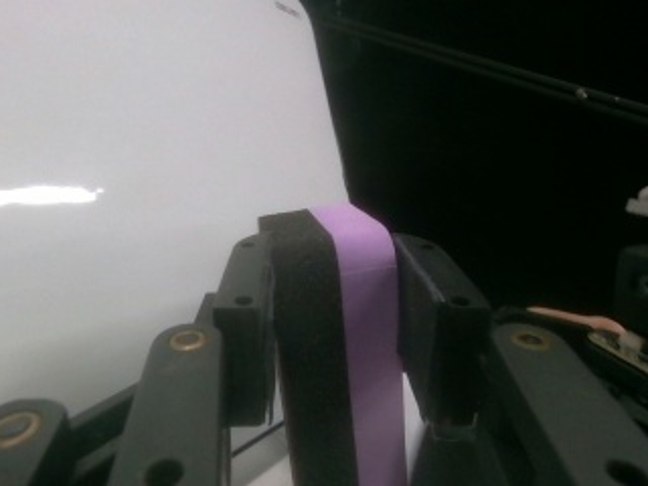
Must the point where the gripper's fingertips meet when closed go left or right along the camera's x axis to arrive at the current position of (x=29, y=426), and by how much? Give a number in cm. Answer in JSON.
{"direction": "left", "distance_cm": 3.9}

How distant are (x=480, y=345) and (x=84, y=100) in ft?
0.603

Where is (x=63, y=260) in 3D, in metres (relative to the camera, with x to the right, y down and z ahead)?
(-0.101, 0.007, 0.161)

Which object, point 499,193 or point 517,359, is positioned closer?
point 517,359

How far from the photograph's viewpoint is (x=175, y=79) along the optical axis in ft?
0.733

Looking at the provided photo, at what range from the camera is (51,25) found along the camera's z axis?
174mm

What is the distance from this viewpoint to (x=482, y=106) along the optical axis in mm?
621

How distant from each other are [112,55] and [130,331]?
0.127m

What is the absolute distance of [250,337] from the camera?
73 mm

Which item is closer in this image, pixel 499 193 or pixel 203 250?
pixel 203 250

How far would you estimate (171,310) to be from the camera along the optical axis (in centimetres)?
19.5

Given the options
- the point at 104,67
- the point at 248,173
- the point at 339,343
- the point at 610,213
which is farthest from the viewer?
the point at 610,213

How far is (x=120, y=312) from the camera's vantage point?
0.577ft

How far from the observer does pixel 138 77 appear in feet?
0.674

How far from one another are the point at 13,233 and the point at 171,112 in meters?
0.100

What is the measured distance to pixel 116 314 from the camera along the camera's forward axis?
174mm

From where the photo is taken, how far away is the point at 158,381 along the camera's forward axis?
0.061m

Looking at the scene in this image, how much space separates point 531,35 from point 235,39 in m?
0.461

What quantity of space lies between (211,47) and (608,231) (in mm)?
587

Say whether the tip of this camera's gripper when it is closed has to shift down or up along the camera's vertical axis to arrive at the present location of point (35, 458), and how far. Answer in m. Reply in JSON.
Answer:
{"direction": "down", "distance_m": 0.019}

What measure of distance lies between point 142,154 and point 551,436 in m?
0.194

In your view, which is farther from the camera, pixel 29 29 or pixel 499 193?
pixel 499 193

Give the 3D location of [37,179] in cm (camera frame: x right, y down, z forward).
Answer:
(-11.0, -2.5, 15.9)

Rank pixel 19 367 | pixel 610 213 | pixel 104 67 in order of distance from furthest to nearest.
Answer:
pixel 610 213
pixel 104 67
pixel 19 367

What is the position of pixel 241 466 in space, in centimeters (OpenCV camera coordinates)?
(-4.5, 12.2, 23.5)

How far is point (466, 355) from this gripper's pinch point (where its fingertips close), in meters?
0.043

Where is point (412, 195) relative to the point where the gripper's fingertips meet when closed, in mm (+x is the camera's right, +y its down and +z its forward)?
(131, -79, 568)
